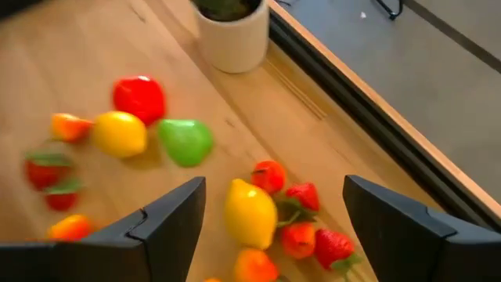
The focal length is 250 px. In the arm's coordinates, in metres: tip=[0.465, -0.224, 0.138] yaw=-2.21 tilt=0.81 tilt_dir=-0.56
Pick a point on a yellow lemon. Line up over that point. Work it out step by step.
Yellow lemon: pixel (250, 207)
Where the gripper would land: (278, 222)
Error right in the image ~ -0.023 m
Error up in the image ~ 0.010 m
Image right, in the arm's axes = (cos(yaw), sin(yaw)) = (cos(-2.21), sin(-2.21)) = (-0.597, -0.803)
Image up, in the arm's axes = (-sin(yaw), cos(yaw)) = (0.803, -0.597)
Move = error right * image right + error up * image up = -0.023 * (-0.597, -0.803) + 0.010 * (0.803, -0.597) = (0.022, 0.012) m
New position = tip + move = (0.465, -0.224) + (0.022, 0.012) = (0.487, -0.212) m
Distance to move = sqrt(0.022**2 + 0.012**2) = 0.025 m
Lined up before moving (within 0.02 m)? 0.025 >= 0.02, so no
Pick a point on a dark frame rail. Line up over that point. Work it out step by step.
Dark frame rail: pixel (352, 94)
Where the gripper would land: (278, 222)
Error right in the image ~ 0.082 m
Error up in the image ~ 0.131 m
Image right, in the arm's axes = (cos(yaw), sin(yaw)) = (cos(-2.21), sin(-2.21)) = (-0.597, -0.803)
Image up, in the arm's axes = (-sin(yaw), cos(yaw)) = (0.803, -0.597)
Move = error right * image right + error up * image up = 0.082 * (-0.597, -0.803) + 0.131 * (0.803, -0.597) = (0.056, -0.144) m
New position = tip + move = (0.465, -0.224) + (0.056, -0.144) = (0.521, -0.368) m
Distance to move = sqrt(0.056**2 + (-0.144)**2) = 0.155 m
Lined up before moving (within 0.02 m)? 0.155 >= 0.02, so no
